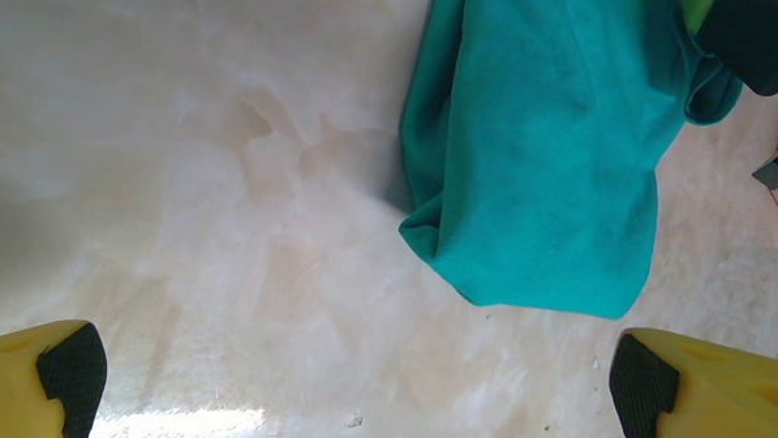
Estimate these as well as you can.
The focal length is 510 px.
For the jaws to reach the teal cloth at (559,77), they need to travel 64 mm right, 26 mm up and 88 mm forward.
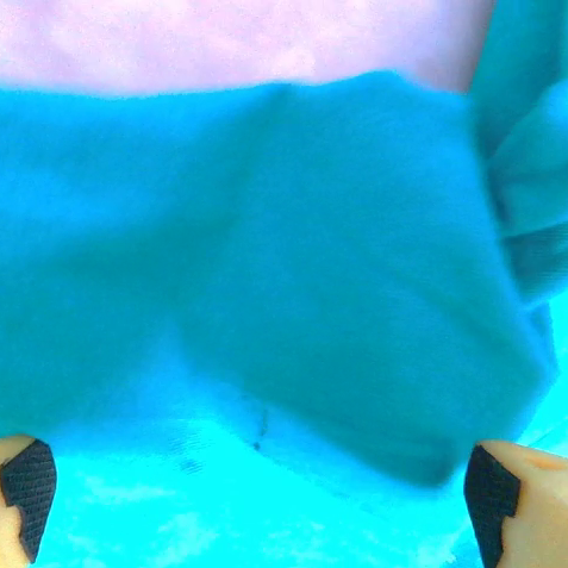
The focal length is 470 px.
For the jaws to reach the teal soft cloth t-shirt at (349,250), they need to travel 19 mm right, 36 mm up and 23 mm forward.
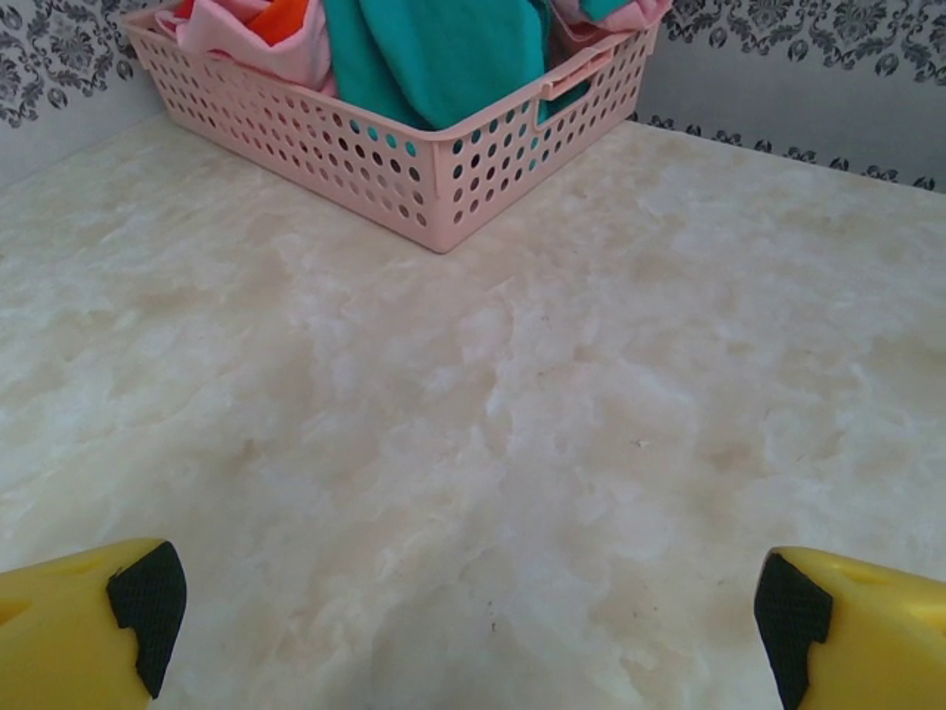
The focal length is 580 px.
For the jaws to reach the pink basket at (429,185), they need to travel 21 mm left, 19 mm up and 254 mm forward.
